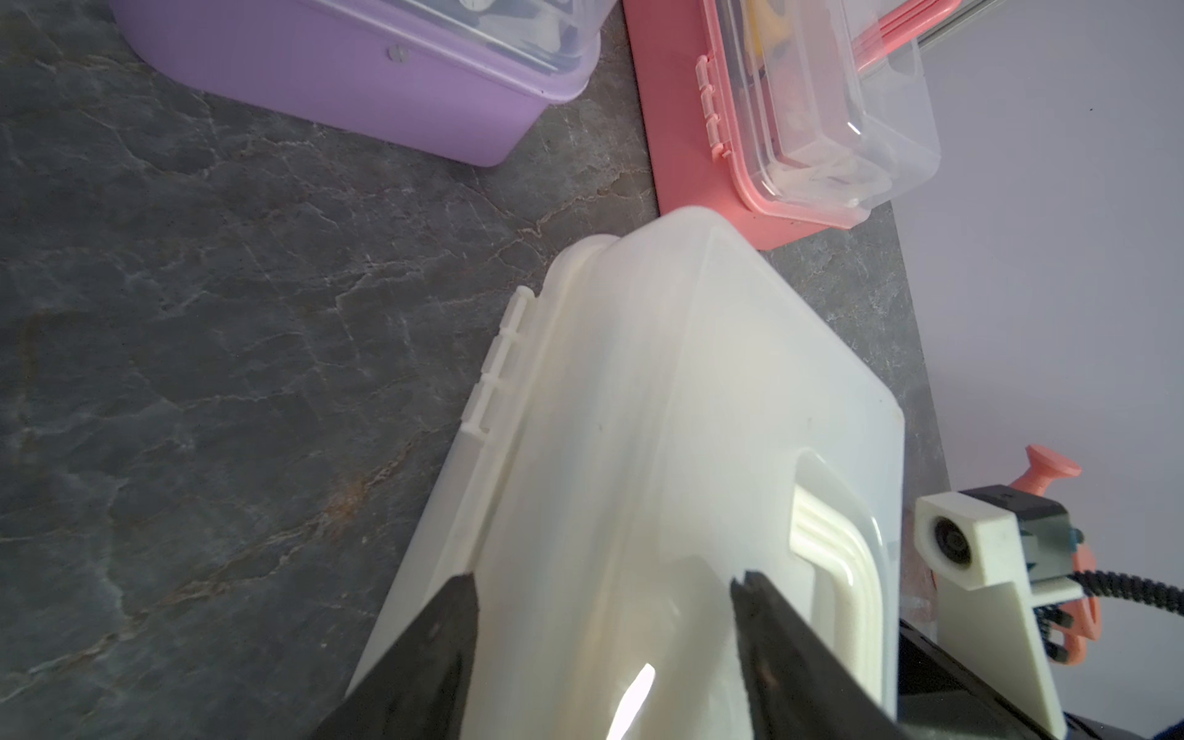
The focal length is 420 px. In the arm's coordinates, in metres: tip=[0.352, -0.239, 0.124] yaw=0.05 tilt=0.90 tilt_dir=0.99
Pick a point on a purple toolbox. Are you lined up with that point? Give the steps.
Purple toolbox: at (438, 75)
Where the gripper would land if it went straight down: (597, 600)
Gap right in the image ≈ -0.033 m
Gap up in the image ≈ 0.157 m
Image right, in the arm's axes = (cos(yaw), sin(yaw)) = (cos(0.05), sin(0.05)) = (0.999, 0.050)
Image up, in the arm's axes = (-sin(yaw), cos(yaw)) = (-0.050, 0.999)
Move = gap right * image right + gap up * image up = -0.033 * (0.999, 0.050) + 0.157 * (-0.050, 0.999) = (-0.041, 0.155) m
Target = tip + move = (0.352, -0.239) + (-0.041, 0.155) = (0.311, -0.084) m
Length of the move = sqrt((-0.041)^2 + 0.155^2) = 0.160 m
Lined up (within 0.02 m)? 0.160 >= 0.02, so no
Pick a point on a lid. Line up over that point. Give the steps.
Lid: at (824, 127)
Where the gripper would land if it went straight down: (597, 600)
Gap right in the image ≈ 0.140 m
Gap up in the image ≈ 0.184 m
Image right, in the arm's axes = (cos(yaw), sin(yaw)) = (cos(0.05), sin(0.05)) = (0.999, 0.050)
Image up, in the arm's axes = (-sin(yaw), cos(yaw)) = (-0.050, 0.999)
Move = gap right * image right + gap up * image up = 0.140 * (0.999, 0.050) + 0.184 * (-0.050, 0.999) = (0.131, 0.191) m
Target = tip + move = (0.352, -0.239) + (0.131, 0.191) = (0.483, -0.048) m
Length of the move = sqrt(0.131^2 + 0.191^2) = 0.232 m
Lined up before the move (within 0.02 m)? 0.232 >= 0.02, so no
